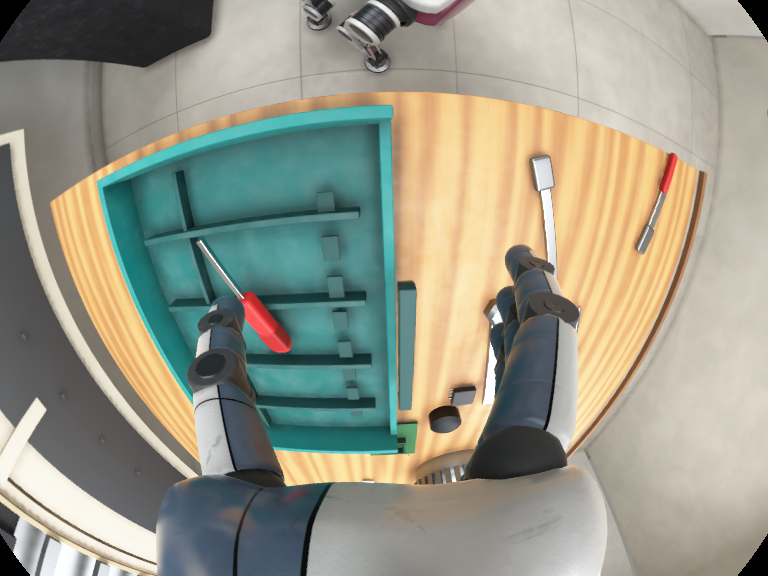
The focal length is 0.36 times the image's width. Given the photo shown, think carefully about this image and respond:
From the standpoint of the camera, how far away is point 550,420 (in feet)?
0.129

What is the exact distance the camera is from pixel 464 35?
721 mm

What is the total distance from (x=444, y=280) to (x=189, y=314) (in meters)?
0.439

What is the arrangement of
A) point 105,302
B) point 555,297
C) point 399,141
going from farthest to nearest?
point 105,302 → point 399,141 → point 555,297

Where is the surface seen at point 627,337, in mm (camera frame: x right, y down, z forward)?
(622, 126, 499)

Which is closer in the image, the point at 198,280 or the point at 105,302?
the point at 198,280

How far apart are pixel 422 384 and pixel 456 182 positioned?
376 mm

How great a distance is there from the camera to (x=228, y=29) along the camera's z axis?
25.22 inches

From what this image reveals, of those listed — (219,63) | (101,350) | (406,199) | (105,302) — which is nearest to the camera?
(406,199)

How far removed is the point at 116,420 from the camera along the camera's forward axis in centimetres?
56.1

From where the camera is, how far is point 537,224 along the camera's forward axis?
1.183ft

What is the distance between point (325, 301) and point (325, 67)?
0.963 meters

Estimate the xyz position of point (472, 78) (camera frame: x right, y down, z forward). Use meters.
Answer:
(0.346, -0.820, 0.818)

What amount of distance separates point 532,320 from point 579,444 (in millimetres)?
1144

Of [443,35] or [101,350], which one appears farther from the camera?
[101,350]

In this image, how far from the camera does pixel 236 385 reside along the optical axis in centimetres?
8.1

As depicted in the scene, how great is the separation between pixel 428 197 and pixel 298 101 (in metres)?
0.209

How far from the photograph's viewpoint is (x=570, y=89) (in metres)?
0.798

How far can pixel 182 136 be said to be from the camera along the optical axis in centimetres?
27.4

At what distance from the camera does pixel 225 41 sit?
66.9 centimetres

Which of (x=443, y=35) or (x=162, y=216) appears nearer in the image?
(x=162, y=216)

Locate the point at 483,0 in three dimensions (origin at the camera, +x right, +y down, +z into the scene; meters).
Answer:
(0.406, -1.174, 0.621)

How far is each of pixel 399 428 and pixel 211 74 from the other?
4.726 feet
